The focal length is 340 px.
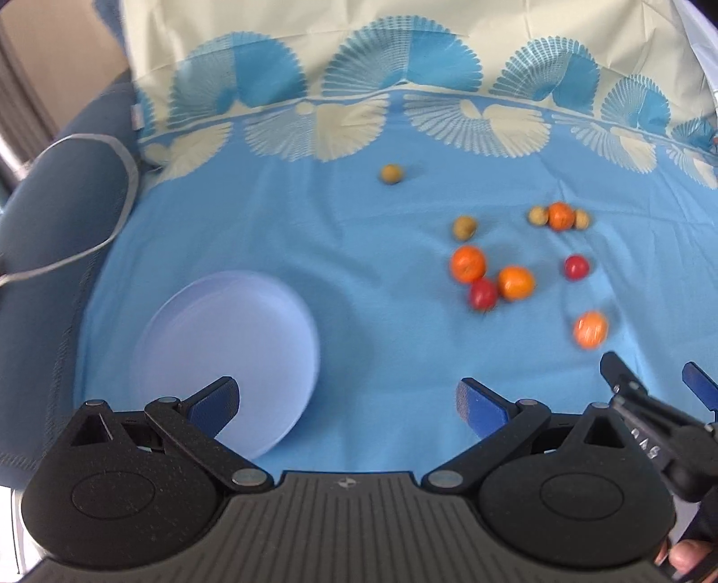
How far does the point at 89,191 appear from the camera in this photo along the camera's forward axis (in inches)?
13.82

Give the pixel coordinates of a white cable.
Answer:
(104, 244)

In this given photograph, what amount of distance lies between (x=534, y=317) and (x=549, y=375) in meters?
0.062

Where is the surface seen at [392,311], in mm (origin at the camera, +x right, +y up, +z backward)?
(41, -11, -323)

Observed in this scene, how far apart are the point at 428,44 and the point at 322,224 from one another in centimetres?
37.1

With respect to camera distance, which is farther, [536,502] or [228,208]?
[228,208]

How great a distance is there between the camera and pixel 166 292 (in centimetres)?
35.7

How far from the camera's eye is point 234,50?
41.4 centimetres

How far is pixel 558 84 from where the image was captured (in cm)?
42.0

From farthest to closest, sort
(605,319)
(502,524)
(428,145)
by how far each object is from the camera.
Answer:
1. (428,145)
2. (605,319)
3. (502,524)

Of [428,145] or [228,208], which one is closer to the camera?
[228,208]

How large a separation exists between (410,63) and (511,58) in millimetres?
171

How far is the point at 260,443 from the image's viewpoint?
25.5 centimetres

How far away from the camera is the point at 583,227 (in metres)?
0.346

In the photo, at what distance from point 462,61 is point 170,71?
0.490m

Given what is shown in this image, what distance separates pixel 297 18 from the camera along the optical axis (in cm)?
38.5

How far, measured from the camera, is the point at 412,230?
371 mm

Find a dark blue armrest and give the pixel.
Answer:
[54, 202]

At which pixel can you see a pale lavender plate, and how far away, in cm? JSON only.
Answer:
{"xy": [234, 345], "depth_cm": 31.4}

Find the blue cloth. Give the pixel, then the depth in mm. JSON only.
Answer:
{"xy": [382, 233], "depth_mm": 372}

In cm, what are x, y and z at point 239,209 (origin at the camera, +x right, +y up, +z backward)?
(-14.3, 11.9, -40.8)
